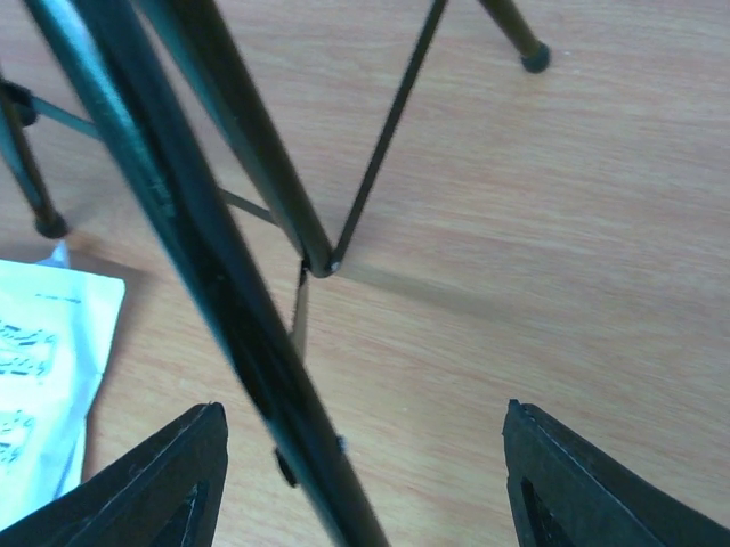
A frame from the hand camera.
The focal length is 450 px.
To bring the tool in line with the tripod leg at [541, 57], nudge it right.
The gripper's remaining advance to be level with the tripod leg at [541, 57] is 10.2 in.
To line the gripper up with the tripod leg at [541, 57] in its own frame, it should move 4.6 in to the right and 2.8 in up.
